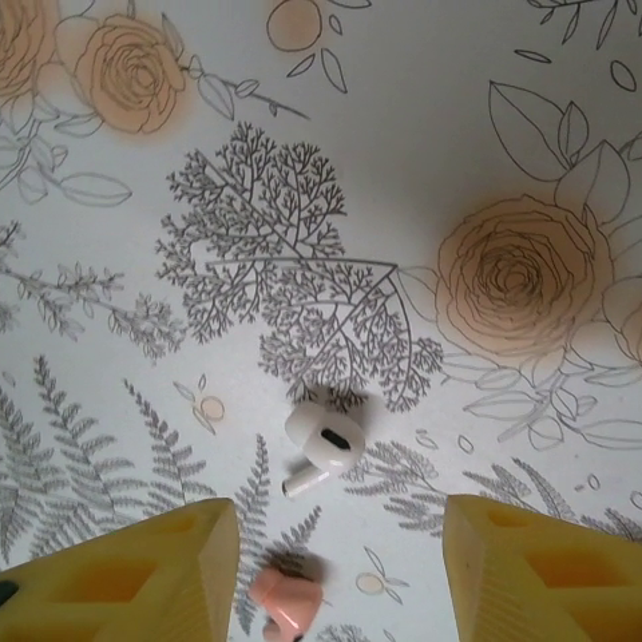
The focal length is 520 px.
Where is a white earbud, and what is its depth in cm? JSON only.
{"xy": [328, 438], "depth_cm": 13.6}
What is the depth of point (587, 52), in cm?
10.8
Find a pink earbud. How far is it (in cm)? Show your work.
Pixel: (290, 601)
Opposite edges: (253, 599), (313, 619)
Size in the image = √((313 - 253)² + (619 - 599)²) = 63 px
Physical size ≈ 1.9 cm
Depth = focal length × physical size / size in the image = 520 × 1.9 / 63 = 15.7 cm
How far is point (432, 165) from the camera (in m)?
0.12
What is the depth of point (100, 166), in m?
0.14
